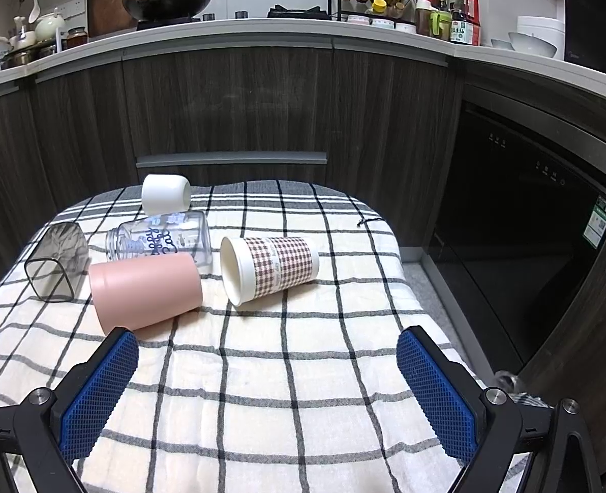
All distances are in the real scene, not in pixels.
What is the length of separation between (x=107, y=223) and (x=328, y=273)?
14.34 inches

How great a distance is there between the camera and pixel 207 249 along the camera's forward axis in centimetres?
34.9

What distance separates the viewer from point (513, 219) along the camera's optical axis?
0.63 metres

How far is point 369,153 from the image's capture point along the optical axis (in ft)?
3.00

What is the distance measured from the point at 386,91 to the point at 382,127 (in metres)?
0.11

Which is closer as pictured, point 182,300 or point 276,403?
point 276,403

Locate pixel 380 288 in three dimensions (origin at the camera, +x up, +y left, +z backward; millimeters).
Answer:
(-49, -91, -361)

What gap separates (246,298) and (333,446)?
0.535 feet

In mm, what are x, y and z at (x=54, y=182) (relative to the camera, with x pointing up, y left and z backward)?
(227, 873, -839)

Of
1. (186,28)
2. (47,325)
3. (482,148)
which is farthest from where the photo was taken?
(482,148)

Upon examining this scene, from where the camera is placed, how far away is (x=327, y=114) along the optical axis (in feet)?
2.74

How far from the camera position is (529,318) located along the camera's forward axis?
1.850ft

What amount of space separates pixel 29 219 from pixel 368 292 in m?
1.05

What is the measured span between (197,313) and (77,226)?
20.5cm

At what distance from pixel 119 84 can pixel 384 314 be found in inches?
35.32

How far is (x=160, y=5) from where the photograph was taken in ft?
2.40

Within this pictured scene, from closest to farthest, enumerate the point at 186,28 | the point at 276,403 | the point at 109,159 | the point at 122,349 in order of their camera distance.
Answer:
the point at 122,349, the point at 276,403, the point at 186,28, the point at 109,159

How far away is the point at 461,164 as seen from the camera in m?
0.85

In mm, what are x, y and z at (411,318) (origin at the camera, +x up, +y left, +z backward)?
(-78, -119, -321)

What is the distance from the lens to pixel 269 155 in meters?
0.89

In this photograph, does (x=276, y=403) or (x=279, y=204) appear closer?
(x=276, y=403)

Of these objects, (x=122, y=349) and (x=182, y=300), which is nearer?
(x=122, y=349)

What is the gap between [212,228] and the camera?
1.469 ft
